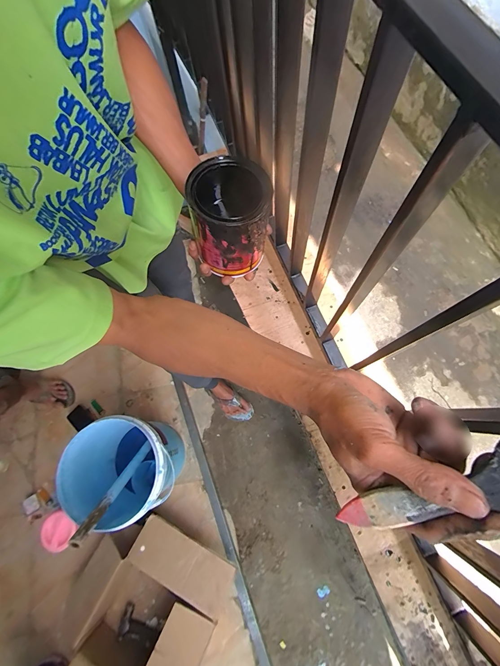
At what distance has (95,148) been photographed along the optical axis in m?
0.277

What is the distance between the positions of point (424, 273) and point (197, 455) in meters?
1.411

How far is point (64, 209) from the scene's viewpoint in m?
0.287

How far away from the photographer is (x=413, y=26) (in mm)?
184

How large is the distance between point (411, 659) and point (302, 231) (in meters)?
0.912

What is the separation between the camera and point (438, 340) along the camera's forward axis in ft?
4.641

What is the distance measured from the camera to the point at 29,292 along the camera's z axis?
233 millimetres

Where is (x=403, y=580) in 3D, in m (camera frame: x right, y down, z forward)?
(0.343, 0.554, 0.641)

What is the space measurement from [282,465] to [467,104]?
119.5cm

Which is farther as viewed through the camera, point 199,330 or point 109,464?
point 109,464

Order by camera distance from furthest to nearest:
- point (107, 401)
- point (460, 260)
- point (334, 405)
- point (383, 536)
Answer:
point (460, 260), point (107, 401), point (383, 536), point (334, 405)

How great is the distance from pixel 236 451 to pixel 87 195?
108.7 cm

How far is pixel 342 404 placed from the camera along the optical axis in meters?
0.210

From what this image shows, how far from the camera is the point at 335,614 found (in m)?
1.018

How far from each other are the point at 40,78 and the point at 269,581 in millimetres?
1384

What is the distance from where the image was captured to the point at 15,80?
186mm

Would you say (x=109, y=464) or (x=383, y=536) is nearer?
(x=383, y=536)

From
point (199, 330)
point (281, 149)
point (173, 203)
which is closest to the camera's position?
point (199, 330)

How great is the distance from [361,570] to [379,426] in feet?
3.976

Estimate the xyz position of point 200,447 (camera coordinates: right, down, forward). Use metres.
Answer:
(-0.201, 0.470, 1.174)

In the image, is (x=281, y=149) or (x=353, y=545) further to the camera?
(x=353, y=545)

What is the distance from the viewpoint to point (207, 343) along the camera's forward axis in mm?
310

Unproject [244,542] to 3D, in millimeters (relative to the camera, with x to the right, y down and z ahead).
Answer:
(-21, 788, 1075)
